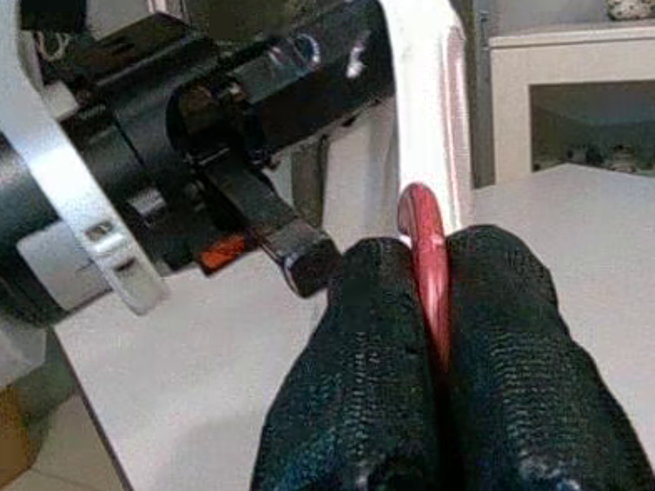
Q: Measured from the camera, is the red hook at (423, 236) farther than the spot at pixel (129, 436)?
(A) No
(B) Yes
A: (A) No
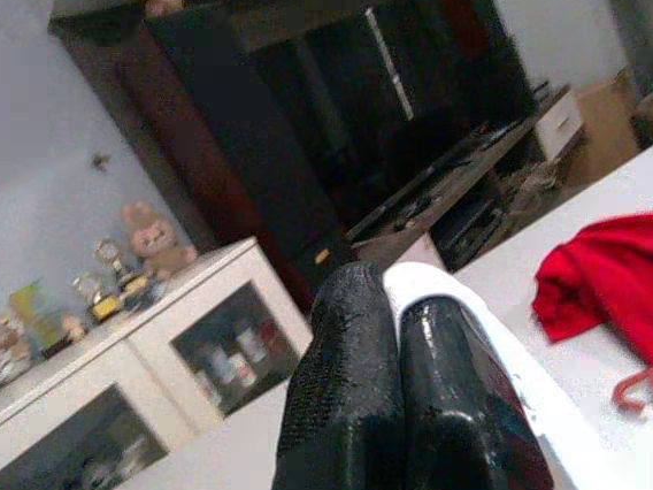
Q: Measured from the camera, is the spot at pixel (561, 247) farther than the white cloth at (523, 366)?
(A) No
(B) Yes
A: (B) Yes
